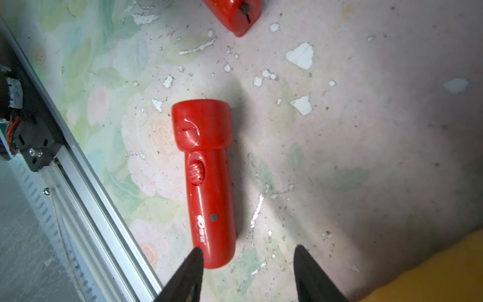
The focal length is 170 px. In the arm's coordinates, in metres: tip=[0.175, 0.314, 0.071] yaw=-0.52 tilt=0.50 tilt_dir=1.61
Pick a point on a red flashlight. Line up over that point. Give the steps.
Red flashlight: at (202, 117)
Where the gripper would land: (262, 214)
Gap right in the picture ≈ -0.036 m
Gap up in the picture ≈ 0.075 m
Picture right, in the arm's axes = (cos(yaw), sin(yaw)) = (cos(-0.52), sin(-0.52)) = (0.868, -0.497)
Picture up, in the arm's axes = (-sin(yaw), cos(yaw)) = (0.497, 0.868)
Move = gap right * picture right + gap up * picture up = -0.036 * (0.868, -0.497) + 0.075 * (0.497, 0.868) = (0.006, 0.083) m
Target = tip + move = (0.175, 0.314) + (0.006, 0.083) = (0.181, 0.397) m
Distance to move = sqrt(0.006^2 + 0.083^2) = 0.083 m
Lined up already (within 0.02 m)? 0.083 >= 0.02, so no
